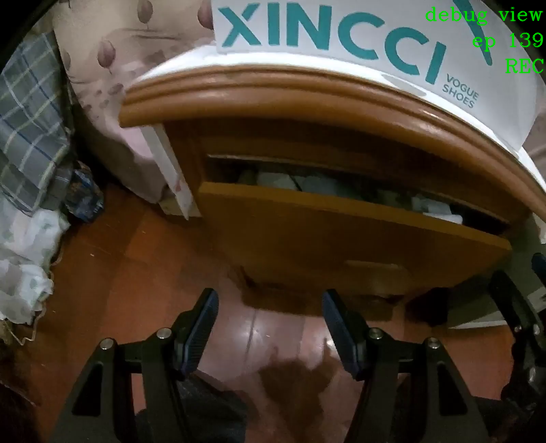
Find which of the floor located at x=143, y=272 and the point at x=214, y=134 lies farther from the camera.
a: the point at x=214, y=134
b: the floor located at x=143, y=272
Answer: b
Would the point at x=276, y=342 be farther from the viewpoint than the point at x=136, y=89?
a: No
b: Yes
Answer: b
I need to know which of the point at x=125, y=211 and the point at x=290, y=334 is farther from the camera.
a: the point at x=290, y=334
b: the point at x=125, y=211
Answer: b
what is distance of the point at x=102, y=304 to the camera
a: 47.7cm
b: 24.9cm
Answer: a
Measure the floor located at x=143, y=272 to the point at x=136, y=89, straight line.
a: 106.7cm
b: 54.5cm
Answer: b
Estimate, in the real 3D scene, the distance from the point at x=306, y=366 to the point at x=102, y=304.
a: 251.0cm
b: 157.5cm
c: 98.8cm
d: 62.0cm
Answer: d
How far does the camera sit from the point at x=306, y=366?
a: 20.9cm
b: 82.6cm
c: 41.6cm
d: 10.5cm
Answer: c
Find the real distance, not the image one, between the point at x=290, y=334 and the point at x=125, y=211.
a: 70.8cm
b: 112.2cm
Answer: a
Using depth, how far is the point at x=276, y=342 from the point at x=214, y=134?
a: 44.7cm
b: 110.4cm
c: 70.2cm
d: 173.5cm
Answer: a
